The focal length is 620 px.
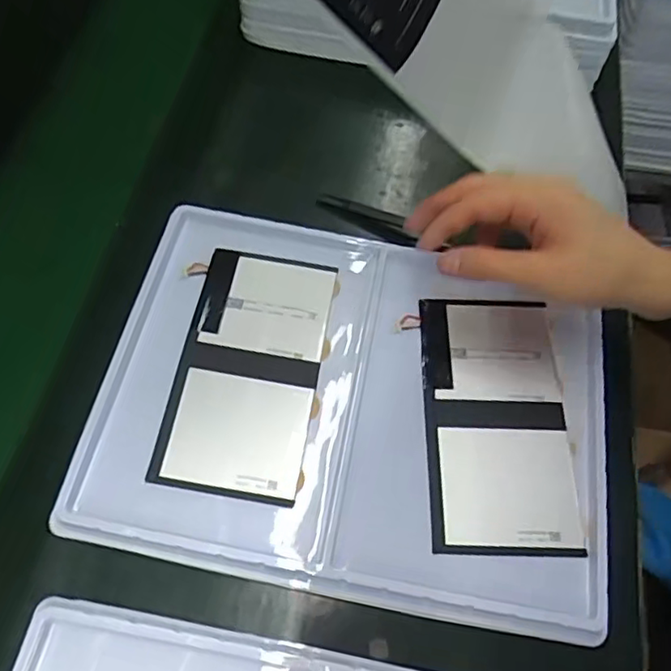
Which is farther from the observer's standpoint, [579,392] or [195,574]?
[579,392]

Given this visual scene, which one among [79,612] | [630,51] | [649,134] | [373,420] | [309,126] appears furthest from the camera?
[649,134]

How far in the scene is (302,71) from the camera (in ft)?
1.641

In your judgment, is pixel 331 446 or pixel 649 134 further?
pixel 649 134

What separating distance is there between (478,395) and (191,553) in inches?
8.07

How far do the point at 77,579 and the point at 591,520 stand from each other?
0.304m

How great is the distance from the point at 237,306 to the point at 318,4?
8.64 inches

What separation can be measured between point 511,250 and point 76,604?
31.7 centimetres

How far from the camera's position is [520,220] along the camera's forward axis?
374 millimetres

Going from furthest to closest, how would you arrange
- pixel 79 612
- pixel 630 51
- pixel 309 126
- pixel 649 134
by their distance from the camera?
pixel 649 134
pixel 630 51
pixel 309 126
pixel 79 612

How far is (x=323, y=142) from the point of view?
0.551 metres

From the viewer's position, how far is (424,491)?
0.384 m

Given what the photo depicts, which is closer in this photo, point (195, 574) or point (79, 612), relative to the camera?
point (79, 612)

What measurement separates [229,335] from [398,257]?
13.4 centimetres

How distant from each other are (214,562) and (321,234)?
0.770ft

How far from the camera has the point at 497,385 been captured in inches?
16.42

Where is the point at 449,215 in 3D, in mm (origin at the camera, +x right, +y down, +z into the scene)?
(71, -74, 387)

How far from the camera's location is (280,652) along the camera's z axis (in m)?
0.327

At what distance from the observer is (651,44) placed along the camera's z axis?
71.4 centimetres

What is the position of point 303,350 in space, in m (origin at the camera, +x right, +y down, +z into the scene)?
(-0.022, 0.010, 0.421)

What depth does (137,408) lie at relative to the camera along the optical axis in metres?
0.391

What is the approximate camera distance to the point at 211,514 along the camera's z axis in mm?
371

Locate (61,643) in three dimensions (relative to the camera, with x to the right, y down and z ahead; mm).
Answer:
(-143, 161, 323)
